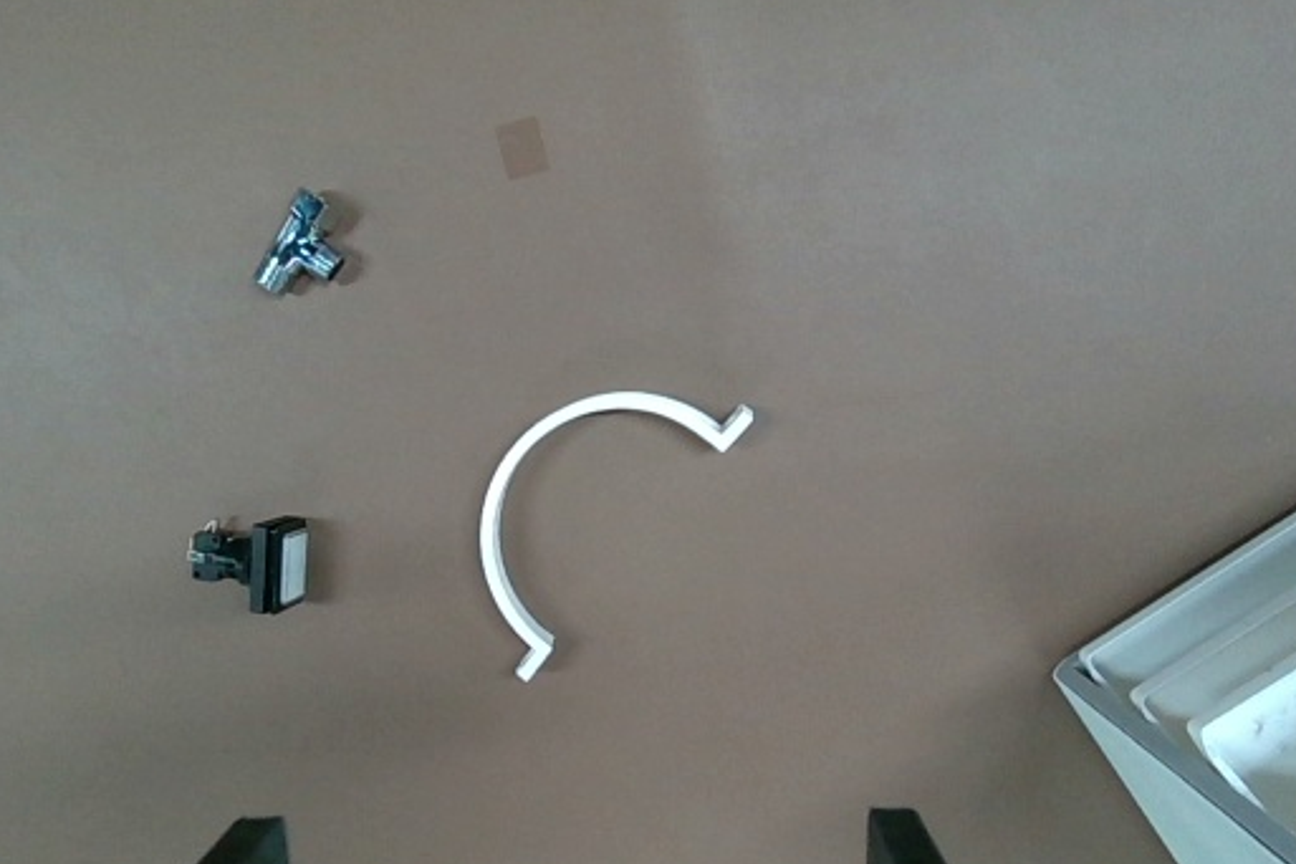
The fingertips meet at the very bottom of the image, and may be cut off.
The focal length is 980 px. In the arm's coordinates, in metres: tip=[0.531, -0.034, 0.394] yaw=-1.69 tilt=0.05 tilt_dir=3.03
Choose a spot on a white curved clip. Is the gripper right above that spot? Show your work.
White curved clip: pixel (645, 402)
Spot straight below the gripper: (627, 473)
Offset right in the picture ≈ 0.011 m
Offset up in the picture ≈ 0.042 m
Picture right, in the arm's axes = (cos(yaw), sin(yaw)) = (cos(-1.69), sin(-1.69)) = (-0.119, -0.993)
Picture up, in the arm's axes = (-sin(yaw), cos(yaw)) = (0.993, -0.119)
Move = offset right × picture right + offset up × picture up = 0.011 × (-0.119, -0.993) + 0.042 × (0.993, -0.119) = (0.040, -0.016) m
New position = tip + move = (0.531, -0.034) + (0.040, -0.016) = (0.571, -0.050) m
Distance to move = √(0.040² + (-0.016)²) = 0.043 m
Lined up (within 0.02 m)? 0.043 ≥ 0.02, so no
